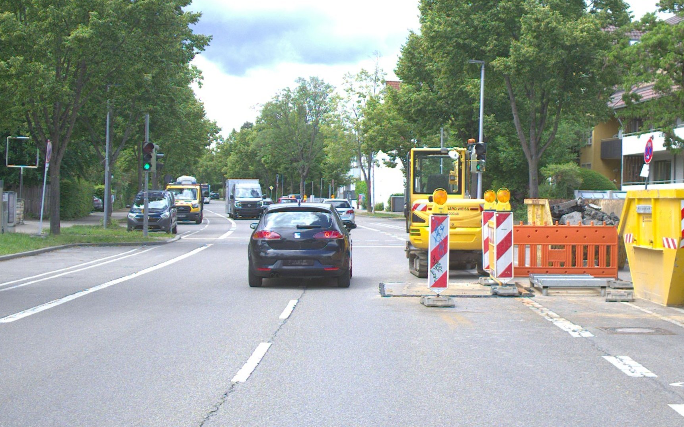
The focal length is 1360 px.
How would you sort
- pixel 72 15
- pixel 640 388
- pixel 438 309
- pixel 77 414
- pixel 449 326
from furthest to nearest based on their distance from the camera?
pixel 72 15 → pixel 438 309 → pixel 449 326 → pixel 640 388 → pixel 77 414

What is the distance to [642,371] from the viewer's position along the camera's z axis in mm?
12172

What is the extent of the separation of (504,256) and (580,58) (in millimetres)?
27080

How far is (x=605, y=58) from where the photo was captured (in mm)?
48191

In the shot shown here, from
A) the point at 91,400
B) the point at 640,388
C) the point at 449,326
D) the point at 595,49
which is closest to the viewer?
the point at 91,400

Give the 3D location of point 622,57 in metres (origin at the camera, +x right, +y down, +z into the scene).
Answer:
(9.45, -5.22, 45.83)

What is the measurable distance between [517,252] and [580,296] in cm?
121

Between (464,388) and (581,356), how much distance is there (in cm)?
263

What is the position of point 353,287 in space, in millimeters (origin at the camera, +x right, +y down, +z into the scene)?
(201, 1227, 22633)

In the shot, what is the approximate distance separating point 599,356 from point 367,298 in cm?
769

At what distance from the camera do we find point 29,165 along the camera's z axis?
2404 inches

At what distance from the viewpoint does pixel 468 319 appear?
17458mm

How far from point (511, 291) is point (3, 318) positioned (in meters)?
7.84

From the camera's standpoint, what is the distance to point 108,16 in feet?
129

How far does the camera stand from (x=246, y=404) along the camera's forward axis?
10.2 metres

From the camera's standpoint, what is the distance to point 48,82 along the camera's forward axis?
39398 mm

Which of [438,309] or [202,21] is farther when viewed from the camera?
[202,21]

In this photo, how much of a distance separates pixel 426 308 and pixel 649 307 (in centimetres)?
322

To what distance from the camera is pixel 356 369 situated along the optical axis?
12.4 meters

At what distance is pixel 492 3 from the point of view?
48800mm

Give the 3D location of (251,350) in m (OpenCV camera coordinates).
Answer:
(-0.91, 1.37, 13.72)

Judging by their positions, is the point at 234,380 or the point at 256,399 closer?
the point at 256,399
